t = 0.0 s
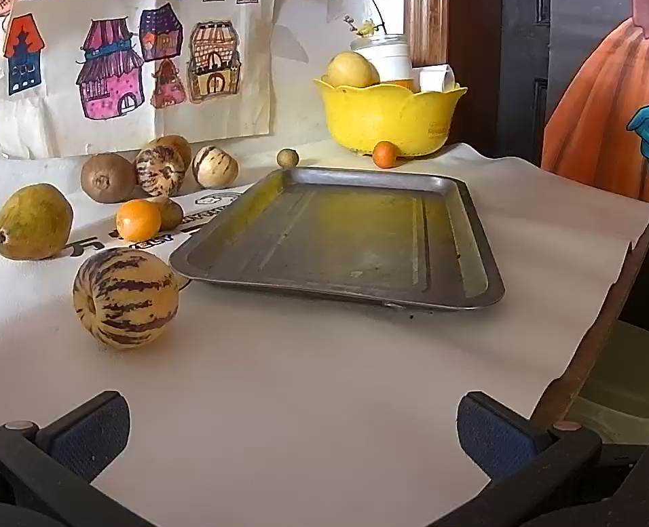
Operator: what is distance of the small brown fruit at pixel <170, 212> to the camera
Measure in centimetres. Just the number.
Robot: 39.2
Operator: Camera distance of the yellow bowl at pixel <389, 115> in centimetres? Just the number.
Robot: 61.1
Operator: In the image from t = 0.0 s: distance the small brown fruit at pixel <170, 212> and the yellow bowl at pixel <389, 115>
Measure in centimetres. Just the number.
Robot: 33.2
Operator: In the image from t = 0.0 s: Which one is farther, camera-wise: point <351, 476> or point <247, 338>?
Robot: point <247, 338>
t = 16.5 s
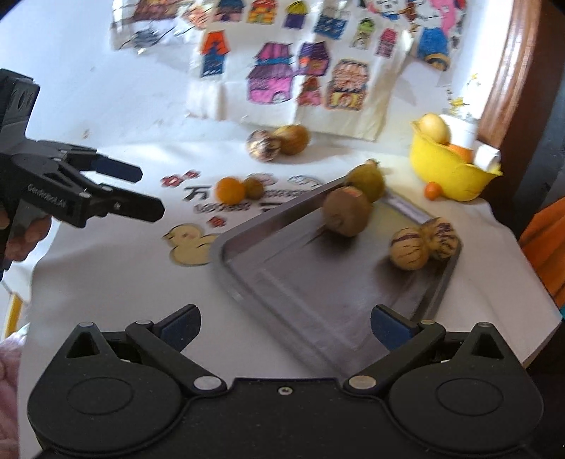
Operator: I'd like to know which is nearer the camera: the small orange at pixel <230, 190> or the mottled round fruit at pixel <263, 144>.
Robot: small orange
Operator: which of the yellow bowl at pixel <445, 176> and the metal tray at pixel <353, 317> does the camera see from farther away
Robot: yellow bowl
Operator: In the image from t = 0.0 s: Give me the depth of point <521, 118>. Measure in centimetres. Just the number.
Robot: 88.2
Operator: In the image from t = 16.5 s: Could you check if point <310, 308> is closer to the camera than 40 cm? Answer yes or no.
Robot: Yes
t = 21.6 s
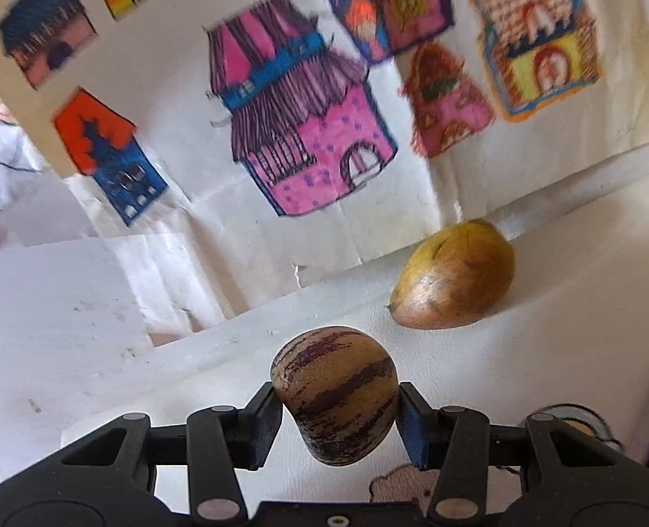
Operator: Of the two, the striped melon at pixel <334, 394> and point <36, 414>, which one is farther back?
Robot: point <36, 414>
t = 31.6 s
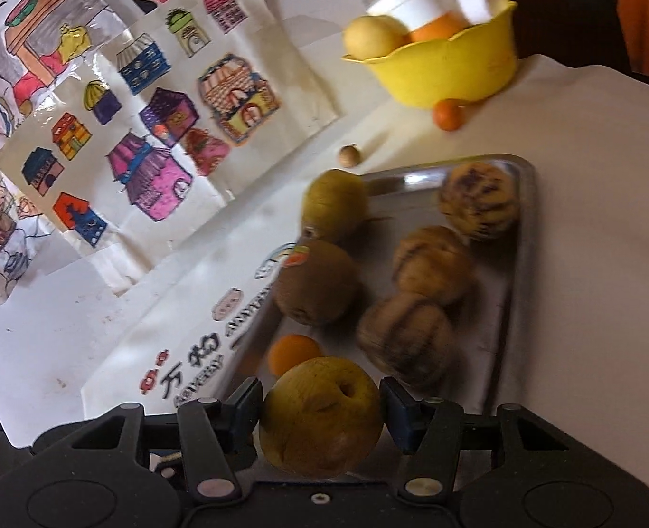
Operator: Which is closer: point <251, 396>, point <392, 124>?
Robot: point <251, 396>
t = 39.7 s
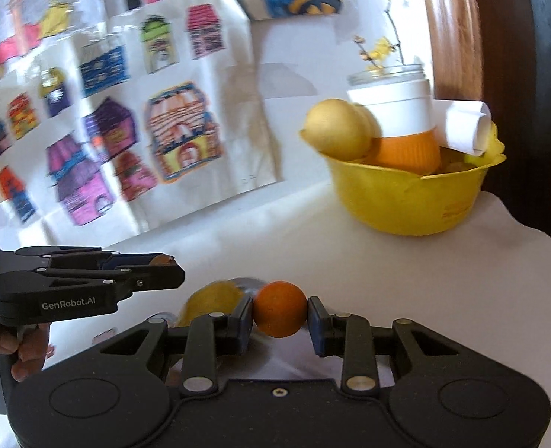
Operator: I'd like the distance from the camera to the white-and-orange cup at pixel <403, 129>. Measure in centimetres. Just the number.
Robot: 21.9
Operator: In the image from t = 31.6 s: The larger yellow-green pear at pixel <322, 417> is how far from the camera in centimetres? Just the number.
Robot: 10.8
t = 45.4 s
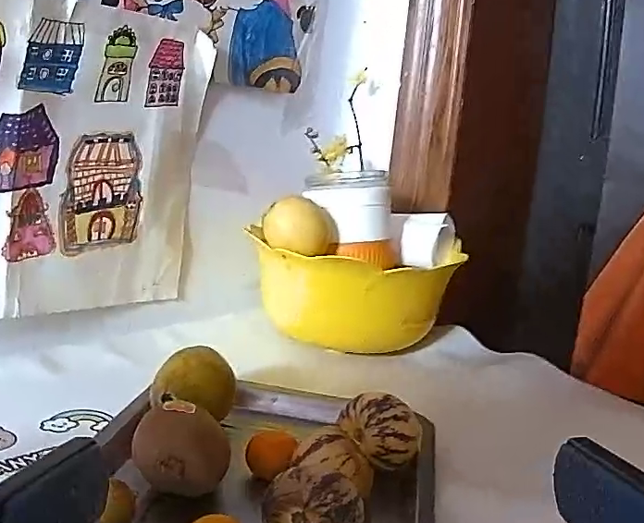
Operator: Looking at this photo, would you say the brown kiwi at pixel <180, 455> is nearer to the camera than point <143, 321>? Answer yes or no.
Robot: Yes
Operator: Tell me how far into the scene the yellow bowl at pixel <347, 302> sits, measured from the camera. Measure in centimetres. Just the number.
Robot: 59.2
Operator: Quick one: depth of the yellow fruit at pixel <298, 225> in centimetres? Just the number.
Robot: 58.3
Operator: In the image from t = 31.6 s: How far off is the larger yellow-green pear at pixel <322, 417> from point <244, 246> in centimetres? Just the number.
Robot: 32.2
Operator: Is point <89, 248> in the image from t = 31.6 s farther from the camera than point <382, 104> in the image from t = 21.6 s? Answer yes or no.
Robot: Yes
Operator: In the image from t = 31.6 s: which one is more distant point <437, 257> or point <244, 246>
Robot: point <244, 246>
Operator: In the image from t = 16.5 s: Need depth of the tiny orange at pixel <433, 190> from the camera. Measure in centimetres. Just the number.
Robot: 40.4
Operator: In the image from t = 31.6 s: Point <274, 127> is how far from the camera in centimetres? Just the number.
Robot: 42.1
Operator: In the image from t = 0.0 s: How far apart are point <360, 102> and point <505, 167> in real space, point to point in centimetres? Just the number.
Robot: 21.7
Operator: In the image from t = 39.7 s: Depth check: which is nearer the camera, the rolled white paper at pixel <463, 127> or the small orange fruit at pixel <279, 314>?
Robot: small orange fruit
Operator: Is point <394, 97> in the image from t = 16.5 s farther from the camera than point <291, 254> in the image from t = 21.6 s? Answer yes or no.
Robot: Yes
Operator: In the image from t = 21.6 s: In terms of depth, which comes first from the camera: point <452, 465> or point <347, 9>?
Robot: point <452, 465>
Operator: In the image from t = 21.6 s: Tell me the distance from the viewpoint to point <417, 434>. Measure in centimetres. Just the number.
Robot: 10.0
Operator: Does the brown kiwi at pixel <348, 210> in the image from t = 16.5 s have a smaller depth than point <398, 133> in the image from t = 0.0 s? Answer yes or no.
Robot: Yes
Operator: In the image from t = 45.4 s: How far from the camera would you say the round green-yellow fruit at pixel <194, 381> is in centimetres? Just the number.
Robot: 43.7
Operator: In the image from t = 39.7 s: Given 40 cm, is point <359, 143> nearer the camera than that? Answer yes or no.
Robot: Yes
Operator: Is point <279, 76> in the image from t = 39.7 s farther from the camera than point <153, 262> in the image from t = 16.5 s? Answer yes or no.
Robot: Yes
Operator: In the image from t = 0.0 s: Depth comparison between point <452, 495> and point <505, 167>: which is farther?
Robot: point <505, 167>
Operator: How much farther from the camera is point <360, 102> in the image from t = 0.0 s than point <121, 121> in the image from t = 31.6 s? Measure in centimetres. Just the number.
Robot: 27.5
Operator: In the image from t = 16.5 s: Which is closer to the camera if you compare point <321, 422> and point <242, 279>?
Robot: point <321, 422>
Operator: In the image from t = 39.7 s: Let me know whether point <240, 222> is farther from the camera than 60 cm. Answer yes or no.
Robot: No
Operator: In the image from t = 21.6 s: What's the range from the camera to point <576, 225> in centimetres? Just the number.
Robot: 22.8
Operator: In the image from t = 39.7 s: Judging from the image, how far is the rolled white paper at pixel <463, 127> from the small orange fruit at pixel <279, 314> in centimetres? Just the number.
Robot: 24.3
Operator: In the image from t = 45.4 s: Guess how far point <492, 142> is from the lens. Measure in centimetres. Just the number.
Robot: 79.3
